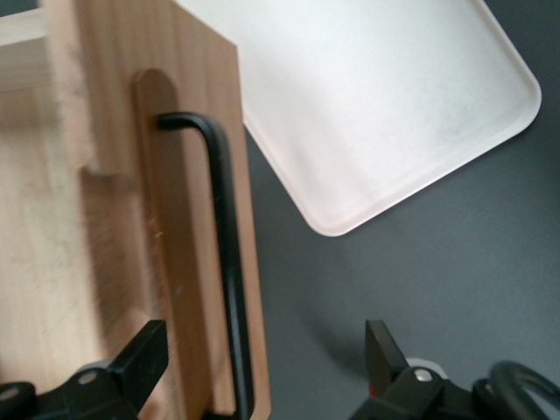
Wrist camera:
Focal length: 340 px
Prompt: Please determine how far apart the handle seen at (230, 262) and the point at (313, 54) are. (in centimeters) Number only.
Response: 30.8

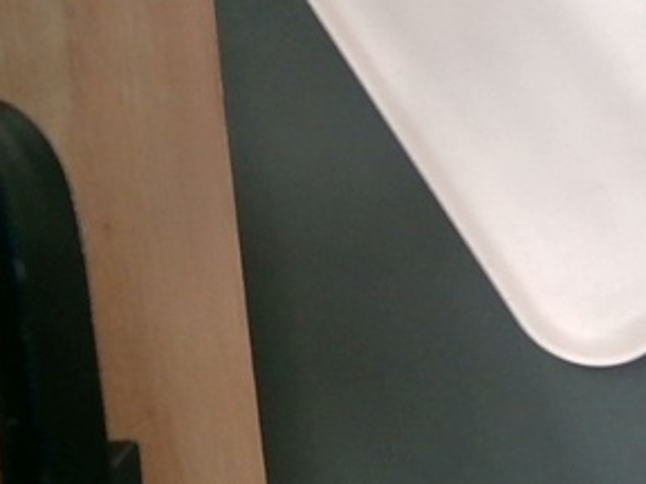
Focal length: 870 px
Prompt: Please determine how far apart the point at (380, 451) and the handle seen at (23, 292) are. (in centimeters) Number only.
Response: 30.9

